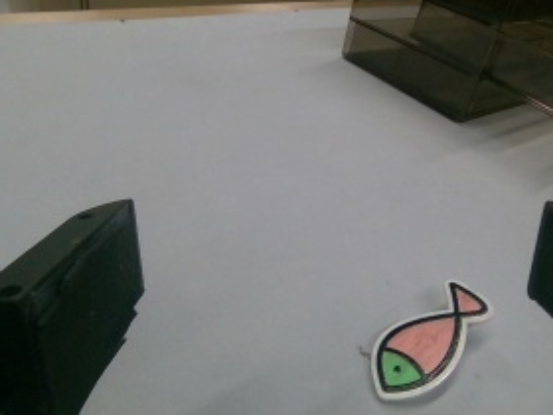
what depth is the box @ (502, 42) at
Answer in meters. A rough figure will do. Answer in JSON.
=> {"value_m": 0.27}
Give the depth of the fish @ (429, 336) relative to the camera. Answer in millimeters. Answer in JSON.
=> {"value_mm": 147}
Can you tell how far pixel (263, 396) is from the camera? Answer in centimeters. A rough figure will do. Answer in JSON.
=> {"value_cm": 13}
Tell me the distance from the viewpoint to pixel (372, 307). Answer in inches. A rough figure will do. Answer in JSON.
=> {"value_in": 6}
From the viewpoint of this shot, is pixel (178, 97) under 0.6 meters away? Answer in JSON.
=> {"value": true}
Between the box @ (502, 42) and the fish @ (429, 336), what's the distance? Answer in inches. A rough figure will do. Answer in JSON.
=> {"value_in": 9}
